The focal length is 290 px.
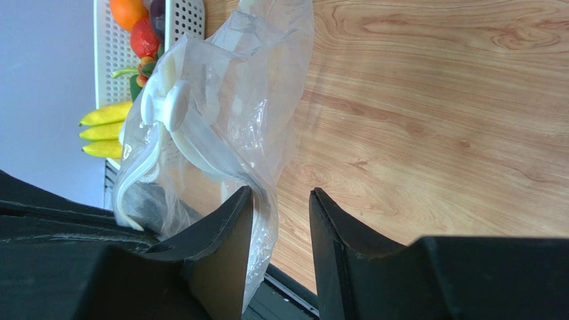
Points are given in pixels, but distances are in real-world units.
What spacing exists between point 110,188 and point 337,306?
0.83 m

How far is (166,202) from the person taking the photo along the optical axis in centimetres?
15.0

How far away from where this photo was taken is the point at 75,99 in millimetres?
659

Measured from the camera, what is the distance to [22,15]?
1.787 ft

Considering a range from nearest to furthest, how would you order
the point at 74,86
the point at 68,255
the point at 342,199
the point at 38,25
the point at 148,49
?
the point at 68,255 → the point at 342,199 → the point at 148,49 → the point at 38,25 → the point at 74,86

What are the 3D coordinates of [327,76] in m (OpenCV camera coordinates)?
(0.059, -0.103, 0.358)

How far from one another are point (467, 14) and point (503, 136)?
0.12m

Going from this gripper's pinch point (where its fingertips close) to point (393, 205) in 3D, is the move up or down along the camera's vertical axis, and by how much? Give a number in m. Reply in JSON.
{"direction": "down", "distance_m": 0.037}

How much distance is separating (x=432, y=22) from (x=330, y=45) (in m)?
0.11

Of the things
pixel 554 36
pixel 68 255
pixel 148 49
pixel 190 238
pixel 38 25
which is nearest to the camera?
pixel 68 255

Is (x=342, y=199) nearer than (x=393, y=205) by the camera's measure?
No

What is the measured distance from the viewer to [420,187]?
30.9 cm

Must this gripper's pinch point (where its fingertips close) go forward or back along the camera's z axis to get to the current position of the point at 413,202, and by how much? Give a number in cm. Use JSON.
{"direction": "forward", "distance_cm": 16.6}

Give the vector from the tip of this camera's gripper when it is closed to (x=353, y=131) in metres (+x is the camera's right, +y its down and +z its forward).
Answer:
(0.089, -0.050, 0.197)

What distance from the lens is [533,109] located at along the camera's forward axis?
0.25m

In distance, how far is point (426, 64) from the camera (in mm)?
292

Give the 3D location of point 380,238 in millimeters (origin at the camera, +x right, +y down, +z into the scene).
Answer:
(28, 22, 80)

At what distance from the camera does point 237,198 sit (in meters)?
0.12

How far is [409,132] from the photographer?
31.0 cm

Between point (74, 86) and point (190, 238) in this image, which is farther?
point (74, 86)

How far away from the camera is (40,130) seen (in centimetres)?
62.9

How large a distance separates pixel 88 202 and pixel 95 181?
62mm

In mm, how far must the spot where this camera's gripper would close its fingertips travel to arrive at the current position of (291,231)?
288

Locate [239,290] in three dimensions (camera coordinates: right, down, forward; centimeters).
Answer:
(-1.5, 4.8, 10.4)

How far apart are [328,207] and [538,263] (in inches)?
3.10

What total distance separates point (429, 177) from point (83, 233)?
30.3cm

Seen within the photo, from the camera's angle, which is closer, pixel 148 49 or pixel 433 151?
pixel 433 151
